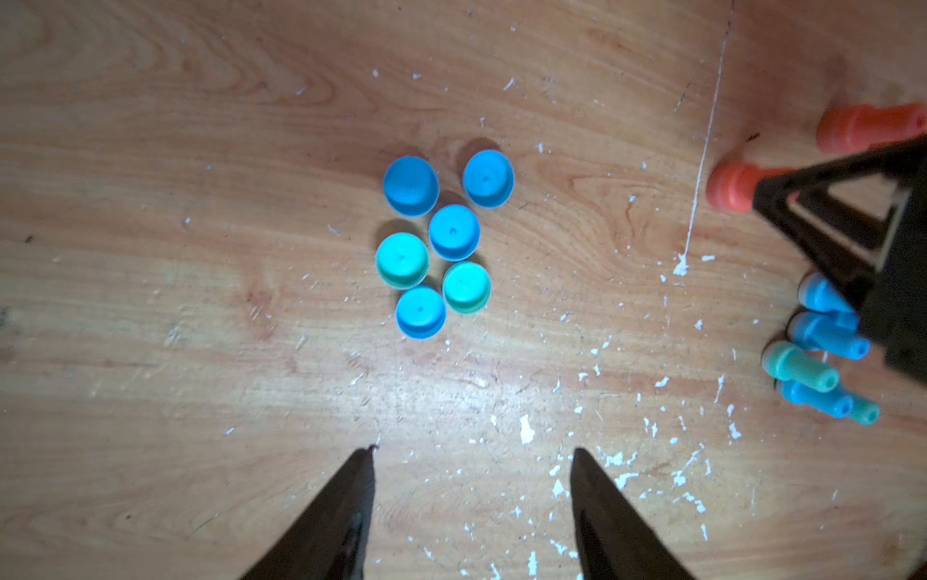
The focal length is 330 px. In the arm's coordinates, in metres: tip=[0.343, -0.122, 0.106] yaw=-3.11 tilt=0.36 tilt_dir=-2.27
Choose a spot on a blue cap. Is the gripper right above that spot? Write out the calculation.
Blue cap: pixel (410, 182)
Where the gripper would land: (429, 343)
Error right in the image ≈ -0.007 m
Error up in the image ≈ 0.080 m
Image right, in the arm's axes = (cos(yaw), sin(yaw)) = (cos(-3.11), sin(-3.11)) = (-1.000, -0.032)
Image up, in the arm's axes = (-sin(yaw), cos(yaw)) = (0.032, -1.000)
Move = error right · image right + error up · image up = -0.007 · (-1.000, -0.032) + 0.080 · (0.032, -1.000) = (0.010, -0.080) m
Goal = tip + move = (0.343, -0.122) + (0.010, -0.080) = (0.353, -0.202) m
Length of the move = √(0.010² + (-0.080)²) = 0.081 m
Lined up (within 0.02 m)? 0.081 ≥ 0.02, so no
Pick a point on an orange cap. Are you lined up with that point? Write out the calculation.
Orange cap: pixel (735, 178)
Where the gripper would land: (429, 343)
Error right in the image ≈ 0.179 m
Error up in the image ≈ 0.085 m
Image right, in the arm's axes = (cos(yaw), sin(yaw)) = (cos(-3.11), sin(-3.11)) = (-1.000, -0.032)
Image up, in the arm's axes = (-sin(yaw), cos(yaw)) = (0.032, -1.000)
Move = error right · image right + error up · image up = 0.179 · (-1.000, -0.032) + 0.085 · (0.032, -1.000) = (-0.176, -0.091) m
Goal = tip + move = (0.343, -0.122) + (-0.176, -0.091) = (0.167, -0.213) m
Length of the move = √((-0.176)² + (-0.091)²) = 0.198 m
Lined up (within 0.02 m)? 0.198 ≥ 0.02, so no
